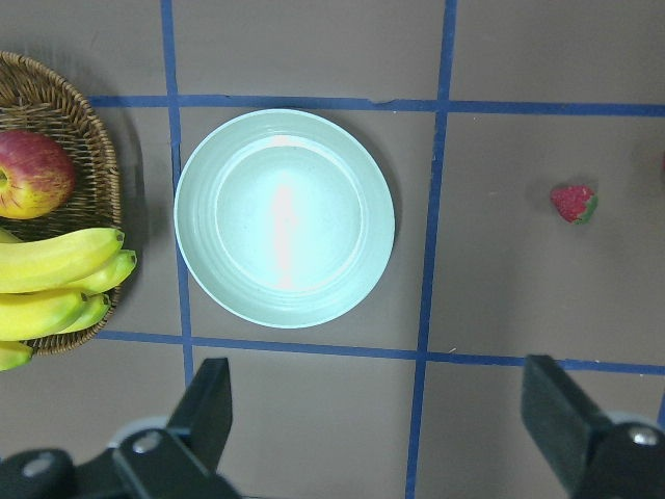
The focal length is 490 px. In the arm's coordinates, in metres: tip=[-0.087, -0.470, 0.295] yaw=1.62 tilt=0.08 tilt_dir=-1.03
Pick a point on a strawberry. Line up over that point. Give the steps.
Strawberry: pixel (576, 202)
Going straight down, the gripper lands at: (383, 215)
Error right in the picture ≈ 0.159 m
Error up in the picture ≈ 0.012 m
Picture right, in the arm's axes = (cos(yaw), sin(yaw)) = (cos(1.62), sin(1.62)) = (-0.049, 0.999)
Picture up, in the arm's axes = (-sin(yaw), cos(yaw)) = (-0.999, -0.049)
Move = error right * picture right + error up * picture up = 0.159 * (-0.049, 0.999) + 0.012 * (-0.999, -0.049) = (-0.020, 0.158) m
Goal = tip + move = (-0.087, -0.470) + (-0.020, 0.158) = (-0.107, -0.312) m
Length of the move = sqrt((-0.020)^2 + 0.158^2) = 0.159 m
Lined up to begin with (within 0.02 m)? 0.159 >= 0.02, so no
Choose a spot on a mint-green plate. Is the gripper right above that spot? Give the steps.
Mint-green plate: pixel (285, 217)
Going straight down, the gripper lands at: (383, 215)
Error right in the picture ≈ -0.090 m
Error up in the picture ≈ -0.004 m
Picture right, in the arm's axes = (cos(yaw), sin(yaw)) = (cos(1.62), sin(1.62)) = (-0.049, 0.999)
Picture up, in the arm's axes = (-sin(yaw), cos(yaw)) = (-0.999, -0.049)
Move = error right * picture right + error up * picture up = -0.090 * (-0.049, 0.999) + (-0.004) * (-0.999, -0.049) = (0.008, -0.090) m
Goal = tip + move = (-0.087, -0.470) + (0.008, -0.090) = (-0.079, -0.560) m
Length of the move = sqrt(0.008^2 + (-0.090)^2) = 0.090 m
Lined up (within 0.02 m)? 0.090 >= 0.02, so no
